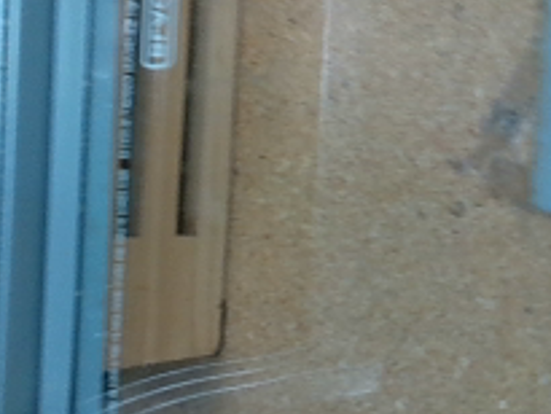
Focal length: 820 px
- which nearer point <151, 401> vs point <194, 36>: point <194, 36>
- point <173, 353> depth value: 11.4 in
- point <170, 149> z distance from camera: 11.0 in
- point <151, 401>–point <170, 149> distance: 4.4 in
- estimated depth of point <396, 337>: 9.8 in
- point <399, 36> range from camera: 9.9 in
